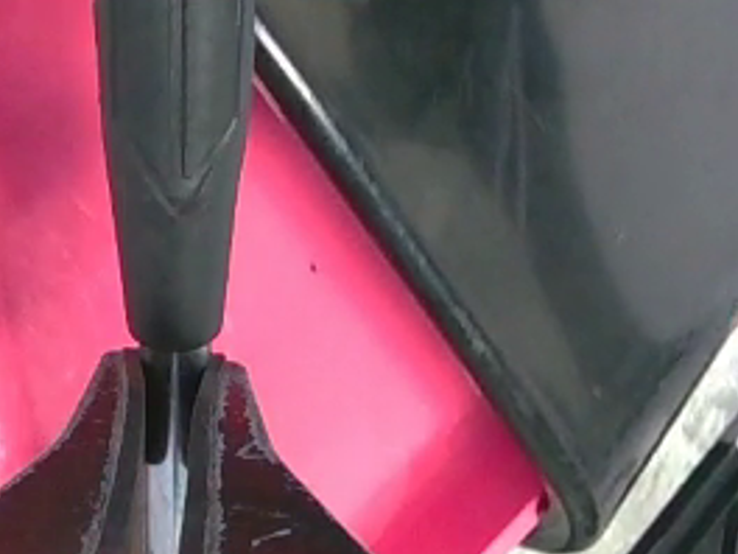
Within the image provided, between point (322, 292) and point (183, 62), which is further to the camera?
point (322, 292)

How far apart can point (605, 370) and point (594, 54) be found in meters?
0.060

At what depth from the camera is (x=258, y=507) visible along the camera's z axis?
0.092 m

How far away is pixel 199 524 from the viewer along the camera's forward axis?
8.8 centimetres

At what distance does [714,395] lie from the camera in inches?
22.24

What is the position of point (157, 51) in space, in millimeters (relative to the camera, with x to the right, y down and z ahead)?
(-22, -24, 114)

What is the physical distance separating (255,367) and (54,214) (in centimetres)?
5.6

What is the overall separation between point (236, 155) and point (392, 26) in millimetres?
63

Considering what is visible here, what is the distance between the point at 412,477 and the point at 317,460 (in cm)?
2.4

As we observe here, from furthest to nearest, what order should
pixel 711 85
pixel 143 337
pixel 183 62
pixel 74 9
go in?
pixel 711 85, pixel 74 9, pixel 143 337, pixel 183 62

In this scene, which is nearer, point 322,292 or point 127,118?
point 127,118

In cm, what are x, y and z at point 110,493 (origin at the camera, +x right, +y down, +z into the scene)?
(-2.2, 1.9, 9.3)

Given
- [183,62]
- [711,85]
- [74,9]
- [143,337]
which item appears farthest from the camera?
[711,85]

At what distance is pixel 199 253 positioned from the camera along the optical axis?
0.422 ft

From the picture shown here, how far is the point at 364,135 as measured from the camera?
0.176m

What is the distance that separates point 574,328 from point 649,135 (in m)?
0.042

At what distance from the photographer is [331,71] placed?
171 mm

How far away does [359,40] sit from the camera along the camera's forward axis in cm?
17.4

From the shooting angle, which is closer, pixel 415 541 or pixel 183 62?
pixel 183 62

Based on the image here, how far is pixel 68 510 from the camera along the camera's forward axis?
0.292 ft

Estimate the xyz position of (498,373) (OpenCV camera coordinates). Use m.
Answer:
(0.023, 0.017, 0.200)

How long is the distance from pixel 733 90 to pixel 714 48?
1.1 centimetres

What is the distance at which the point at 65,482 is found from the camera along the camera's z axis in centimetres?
9.6
